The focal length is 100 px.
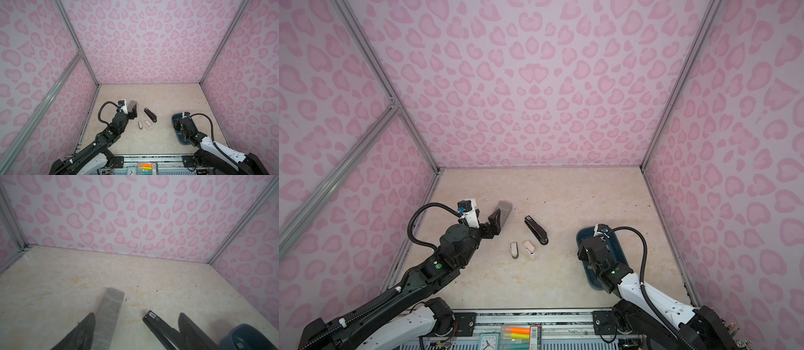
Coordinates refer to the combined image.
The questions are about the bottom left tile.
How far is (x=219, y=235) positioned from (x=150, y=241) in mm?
482

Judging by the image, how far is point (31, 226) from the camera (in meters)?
0.457

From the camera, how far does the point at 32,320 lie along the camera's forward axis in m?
0.266

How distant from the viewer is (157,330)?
0.306m

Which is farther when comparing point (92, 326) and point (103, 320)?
point (103, 320)

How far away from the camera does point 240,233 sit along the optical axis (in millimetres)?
633

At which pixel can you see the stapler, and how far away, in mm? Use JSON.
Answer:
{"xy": [158, 324], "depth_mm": 296}

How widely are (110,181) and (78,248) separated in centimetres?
35.6

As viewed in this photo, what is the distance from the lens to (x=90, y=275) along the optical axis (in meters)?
0.421

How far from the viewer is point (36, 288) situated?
0.328m

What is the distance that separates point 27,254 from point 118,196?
1.516 feet

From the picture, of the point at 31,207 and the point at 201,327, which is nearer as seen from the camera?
the point at 201,327

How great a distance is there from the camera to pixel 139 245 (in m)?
0.607

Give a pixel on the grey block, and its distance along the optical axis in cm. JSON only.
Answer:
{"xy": [108, 316], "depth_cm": 28.5}

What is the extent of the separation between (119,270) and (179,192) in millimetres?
461

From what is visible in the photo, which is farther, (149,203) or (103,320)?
(149,203)

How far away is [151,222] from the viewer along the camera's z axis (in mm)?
537

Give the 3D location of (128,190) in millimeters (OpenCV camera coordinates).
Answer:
(-32, -301, 438)

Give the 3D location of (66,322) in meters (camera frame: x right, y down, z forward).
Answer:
(-0.198, 0.161, 0.279)
